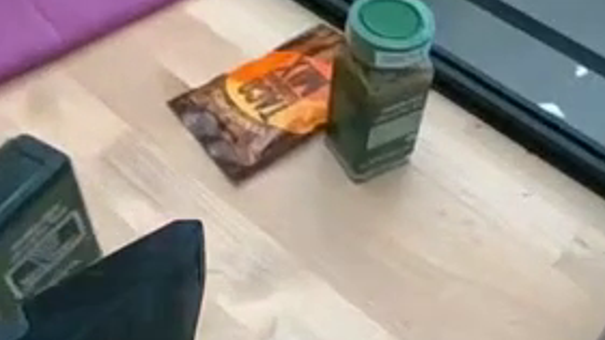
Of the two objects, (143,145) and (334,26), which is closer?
(143,145)

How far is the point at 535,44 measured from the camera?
1819mm

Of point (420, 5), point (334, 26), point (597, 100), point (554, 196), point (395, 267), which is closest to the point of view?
point (420, 5)

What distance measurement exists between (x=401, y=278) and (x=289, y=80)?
14.9 centimetres

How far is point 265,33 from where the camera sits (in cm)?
49.4

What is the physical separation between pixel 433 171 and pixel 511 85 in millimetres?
1380

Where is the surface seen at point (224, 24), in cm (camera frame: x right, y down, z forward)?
(-5.4, -10.4, 49.6)

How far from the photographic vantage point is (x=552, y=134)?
42.7 centimetres

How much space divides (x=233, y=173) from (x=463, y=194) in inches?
5.44

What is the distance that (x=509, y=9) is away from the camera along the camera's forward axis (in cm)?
189.7

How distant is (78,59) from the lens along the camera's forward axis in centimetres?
46.8

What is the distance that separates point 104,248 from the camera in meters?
0.39

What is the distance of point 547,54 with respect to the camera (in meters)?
1.79

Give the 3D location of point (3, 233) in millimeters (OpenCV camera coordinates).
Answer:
(-123, 26, 298)

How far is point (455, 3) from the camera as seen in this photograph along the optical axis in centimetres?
190.5

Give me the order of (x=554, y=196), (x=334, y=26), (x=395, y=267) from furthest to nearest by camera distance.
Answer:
1. (x=334, y=26)
2. (x=554, y=196)
3. (x=395, y=267)

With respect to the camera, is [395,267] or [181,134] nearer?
[395,267]

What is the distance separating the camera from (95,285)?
81mm

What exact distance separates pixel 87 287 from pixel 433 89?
1.336 ft

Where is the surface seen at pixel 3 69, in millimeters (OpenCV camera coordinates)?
(-187, -63, 447)

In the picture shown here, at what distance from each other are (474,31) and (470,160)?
58.93 inches

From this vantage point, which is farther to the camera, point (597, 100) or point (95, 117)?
point (597, 100)

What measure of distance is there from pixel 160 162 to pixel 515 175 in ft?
0.71
